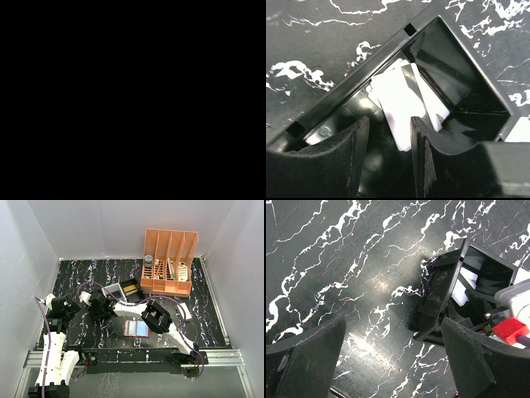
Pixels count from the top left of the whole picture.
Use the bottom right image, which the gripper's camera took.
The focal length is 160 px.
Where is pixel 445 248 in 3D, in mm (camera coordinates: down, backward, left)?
(-104, -320, -101)

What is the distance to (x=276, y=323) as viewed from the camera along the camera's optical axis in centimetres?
25.2

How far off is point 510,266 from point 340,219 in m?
0.294

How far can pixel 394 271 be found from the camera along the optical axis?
0.296 meters

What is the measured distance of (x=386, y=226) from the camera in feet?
0.936

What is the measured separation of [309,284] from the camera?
26.0cm

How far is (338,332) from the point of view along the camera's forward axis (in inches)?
5.19

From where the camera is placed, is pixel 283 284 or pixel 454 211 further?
pixel 454 211

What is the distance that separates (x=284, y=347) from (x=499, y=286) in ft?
1.067

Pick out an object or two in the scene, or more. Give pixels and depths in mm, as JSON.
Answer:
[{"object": "tray", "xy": [439, 295], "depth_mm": 263}]

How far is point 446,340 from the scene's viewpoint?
0.445 ft

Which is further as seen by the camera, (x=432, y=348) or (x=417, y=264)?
(x=432, y=348)

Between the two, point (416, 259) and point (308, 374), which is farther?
point (416, 259)

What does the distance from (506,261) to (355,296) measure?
26.0 centimetres

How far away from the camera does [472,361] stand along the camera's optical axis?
9.0cm

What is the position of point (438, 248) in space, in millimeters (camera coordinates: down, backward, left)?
(-101, -316, -86)

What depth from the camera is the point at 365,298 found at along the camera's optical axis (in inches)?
11.25

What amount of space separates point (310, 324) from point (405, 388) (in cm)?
21.8
